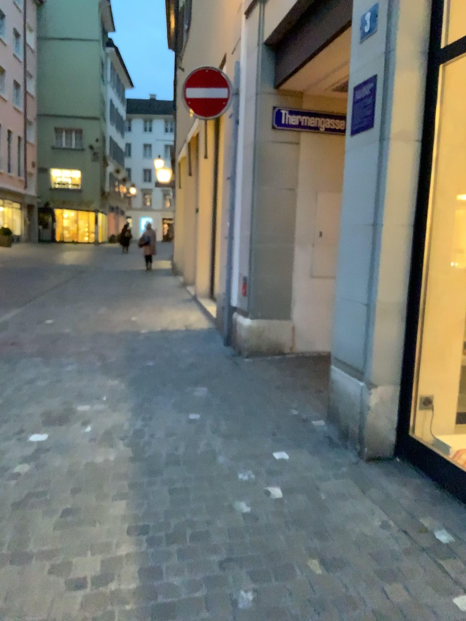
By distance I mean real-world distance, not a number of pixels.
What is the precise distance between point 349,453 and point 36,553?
5.78 feet

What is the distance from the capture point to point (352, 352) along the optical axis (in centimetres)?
312

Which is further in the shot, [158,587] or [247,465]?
[247,465]

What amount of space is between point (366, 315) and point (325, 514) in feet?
3.74

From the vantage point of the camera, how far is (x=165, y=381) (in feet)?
14.5

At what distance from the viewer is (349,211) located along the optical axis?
3064 mm

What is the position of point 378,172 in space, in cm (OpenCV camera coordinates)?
(80, -72, 283)

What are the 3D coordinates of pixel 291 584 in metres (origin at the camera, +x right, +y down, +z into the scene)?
(0.22, 1.02, 1.90)

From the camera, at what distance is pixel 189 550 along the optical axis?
2.09 metres

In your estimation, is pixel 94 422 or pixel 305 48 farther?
pixel 305 48

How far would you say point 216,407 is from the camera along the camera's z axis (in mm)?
3797

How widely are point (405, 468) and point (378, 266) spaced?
1.11 m

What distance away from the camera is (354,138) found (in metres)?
3.01

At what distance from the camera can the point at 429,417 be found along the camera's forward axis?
9.74 ft

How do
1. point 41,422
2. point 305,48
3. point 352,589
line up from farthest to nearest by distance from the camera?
point 305,48, point 41,422, point 352,589

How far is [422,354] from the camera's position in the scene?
2930mm

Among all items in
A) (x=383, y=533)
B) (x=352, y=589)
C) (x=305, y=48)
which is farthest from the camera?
(x=305, y=48)

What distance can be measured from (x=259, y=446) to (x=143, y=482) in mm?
786

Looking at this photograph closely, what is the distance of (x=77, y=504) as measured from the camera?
7.95 feet

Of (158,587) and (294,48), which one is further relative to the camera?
(294,48)

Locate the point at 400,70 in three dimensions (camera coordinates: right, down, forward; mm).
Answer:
(869, -1204, 2688)

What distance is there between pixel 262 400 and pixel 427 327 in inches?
59.6

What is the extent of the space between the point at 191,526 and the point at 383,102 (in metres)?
2.31
